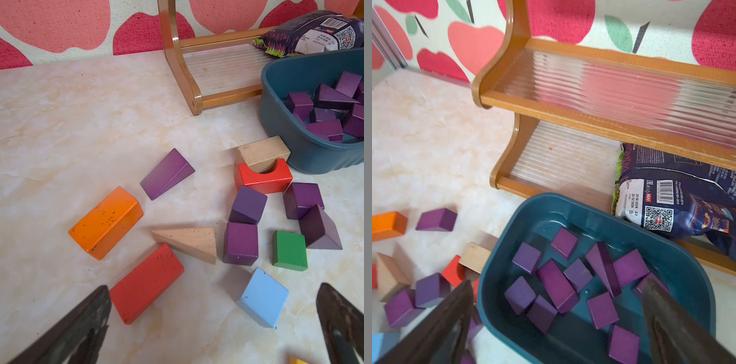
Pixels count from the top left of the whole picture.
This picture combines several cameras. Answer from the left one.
left shift needed to align gripper with the light-blue block located at (x=262, y=296)? Answer yes or no.
no
wrist view, how much up or down to line the jaws with the light-blue block located at (x=262, y=296)? No need to be exact.
down 65 mm
I need the distance from the fingertips to the wooden wedge located at (x=188, y=242). No need to be exact.
92 mm
Right or left: which way to slide the gripper toward the green block located at (x=288, y=250)?
right
Do we move right or left to line up with the red block located at (x=145, y=283)?
left
